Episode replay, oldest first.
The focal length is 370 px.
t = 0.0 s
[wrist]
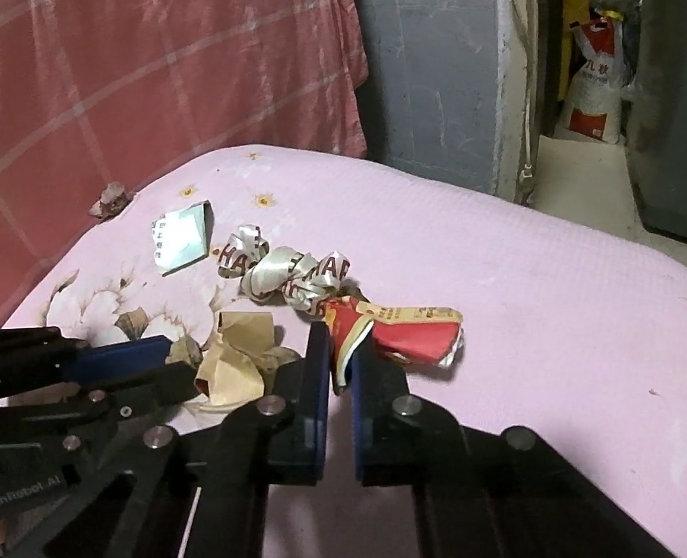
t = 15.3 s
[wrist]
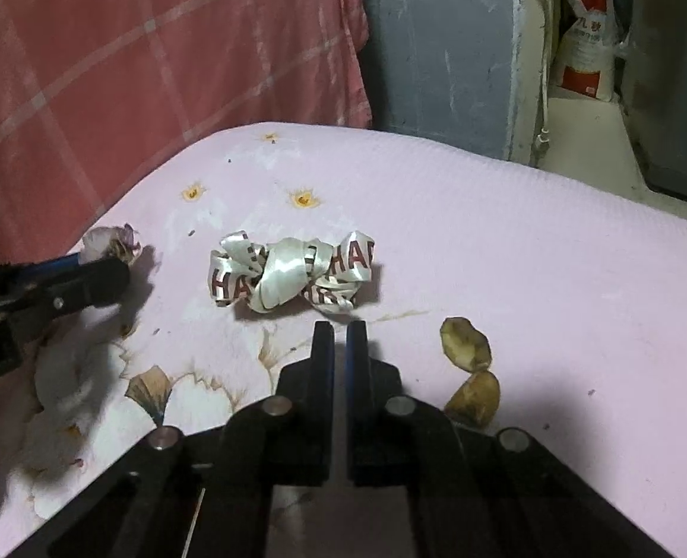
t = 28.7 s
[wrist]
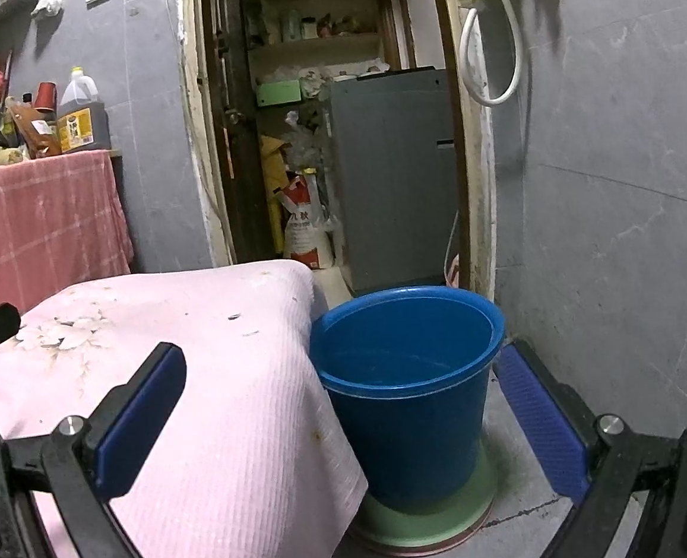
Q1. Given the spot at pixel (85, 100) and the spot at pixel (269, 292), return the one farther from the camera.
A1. the spot at pixel (85, 100)

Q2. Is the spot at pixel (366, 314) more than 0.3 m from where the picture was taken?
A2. yes

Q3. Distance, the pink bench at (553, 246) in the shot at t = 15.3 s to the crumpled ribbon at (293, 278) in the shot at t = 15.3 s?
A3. about 0.112 m

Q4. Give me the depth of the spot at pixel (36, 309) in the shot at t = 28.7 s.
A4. about 0.435 m

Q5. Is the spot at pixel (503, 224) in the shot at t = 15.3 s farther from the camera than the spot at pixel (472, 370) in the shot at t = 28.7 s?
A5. no

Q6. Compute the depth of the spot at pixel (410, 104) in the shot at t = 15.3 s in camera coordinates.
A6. about 0.555 m

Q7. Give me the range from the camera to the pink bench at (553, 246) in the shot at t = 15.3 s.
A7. about 0.142 m

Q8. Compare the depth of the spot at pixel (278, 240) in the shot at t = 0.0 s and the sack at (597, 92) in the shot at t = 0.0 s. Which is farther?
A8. the sack at (597, 92) in the shot at t = 0.0 s

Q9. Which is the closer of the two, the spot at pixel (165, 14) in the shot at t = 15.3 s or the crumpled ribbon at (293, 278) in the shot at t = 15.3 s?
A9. the crumpled ribbon at (293, 278) in the shot at t = 15.3 s

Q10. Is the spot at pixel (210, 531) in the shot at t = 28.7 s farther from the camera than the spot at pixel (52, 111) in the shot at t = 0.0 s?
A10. no

